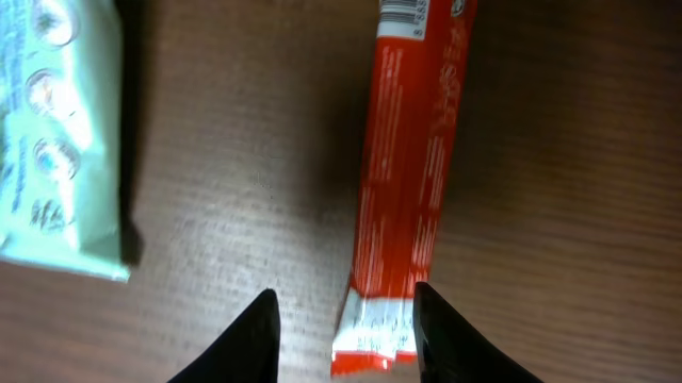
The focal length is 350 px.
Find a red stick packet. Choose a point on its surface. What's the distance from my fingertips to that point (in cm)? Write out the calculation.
Where the fingertips would meet: at (337, 316), depth ≈ 9.5 cm
Red stick packet: at (410, 160), depth ≈ 10.7 cm
Forward = object depth - fingertip depth = 10.7 - 9.5 = 1.2 cm
Right of the fingertips ≈ 2.3 cm
Down from the fingertips ≈ -4.4 cm
Total distance = √(forward² + right² + down²) = √(1.2² + 2.3² + (-4.4)²) = 5.1 cm
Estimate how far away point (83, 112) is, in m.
0.09
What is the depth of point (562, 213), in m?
0.12
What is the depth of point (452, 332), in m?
0.07
